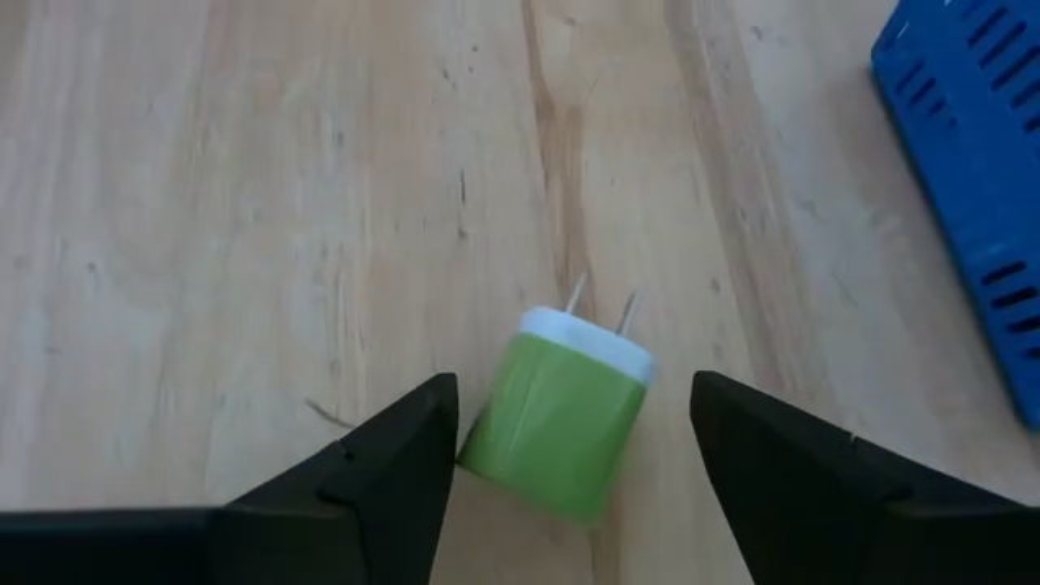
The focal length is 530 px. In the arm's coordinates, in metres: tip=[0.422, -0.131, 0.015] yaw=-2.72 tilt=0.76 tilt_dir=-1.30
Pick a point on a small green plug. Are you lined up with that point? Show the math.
Small green plug: pixel (556, 421)
Spot straight below the gripper: (573, 389)
Offset right in the picture ≈ -0.006 m
Offset up in the picture ≈ -0.009 m
Picture right, in the arm's axes = (cos(yaw), sin(yaw)) = (cos(-2.72), sin(-2.72)) = (-0.912, -0.409)
Picture up, in the arm's axes = (-sin(yaw), cos(yaw)) = (0.409, -0.912)
Move = offset right × picture right + offset up × picture up = -0.006 × (-0.912, -0.409) + (-0.009) × (0.409, -0.912) = (0.002, 0.011) m
Target = tip + move = (0.422, -0.131) + (0.002, 0.011) = (0.424, -0.120) m
Distance to move = √(0.002² + 0.011²) = 0.011 m
Lined up (within 0.02 m)? 0.011 < 0.02, so yes
